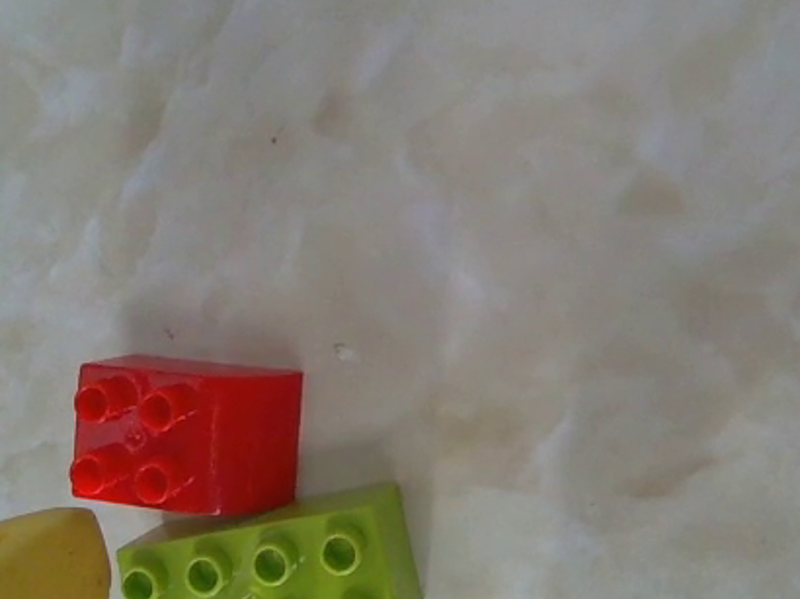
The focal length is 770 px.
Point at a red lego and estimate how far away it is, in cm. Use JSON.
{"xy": [182, 436], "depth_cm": 17.1}
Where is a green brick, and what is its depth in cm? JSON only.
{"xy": [309, 582], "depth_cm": 16.6}
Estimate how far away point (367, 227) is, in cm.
18.6
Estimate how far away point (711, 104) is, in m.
0.174
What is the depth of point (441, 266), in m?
0.183
